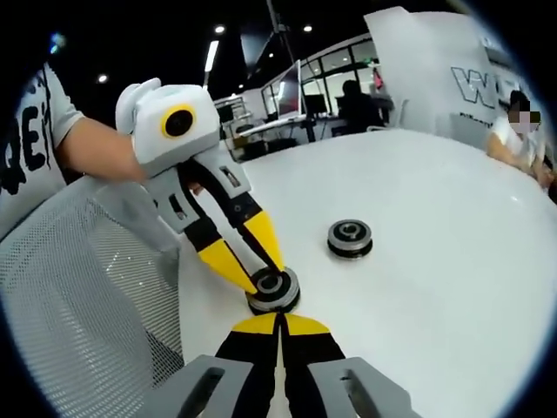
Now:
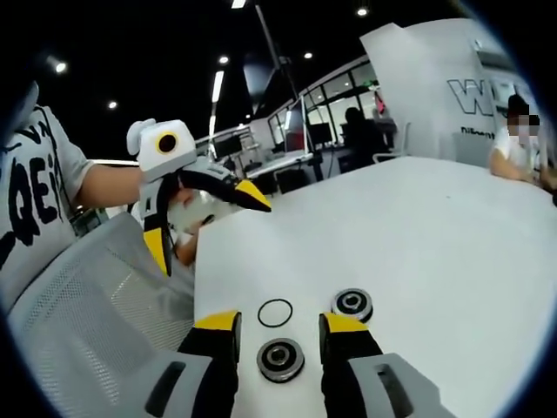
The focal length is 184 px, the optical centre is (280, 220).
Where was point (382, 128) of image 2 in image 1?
[378, 103]
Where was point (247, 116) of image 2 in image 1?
[240, 86]
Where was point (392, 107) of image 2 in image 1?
[391, 86]
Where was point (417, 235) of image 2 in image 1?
[411, 186]
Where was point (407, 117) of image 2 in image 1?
[405, 94]
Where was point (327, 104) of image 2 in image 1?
[324, 77]
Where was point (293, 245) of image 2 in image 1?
[285, 189]
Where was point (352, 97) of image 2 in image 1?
[351, 71]
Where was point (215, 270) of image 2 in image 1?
hidden
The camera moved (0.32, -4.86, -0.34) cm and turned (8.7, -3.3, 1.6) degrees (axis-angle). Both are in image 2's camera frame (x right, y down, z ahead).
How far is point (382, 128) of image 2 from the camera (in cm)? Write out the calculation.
Same point in image 1: (378, 103)
Lens distortion: too large to triangulate
Estimated depth ≈ 161.0 cm
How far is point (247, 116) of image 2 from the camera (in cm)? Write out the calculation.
Same point in image 1: (240, 86)
Lens distortion: too large to triangulate
Estimated depth ≈ 353.1 cm
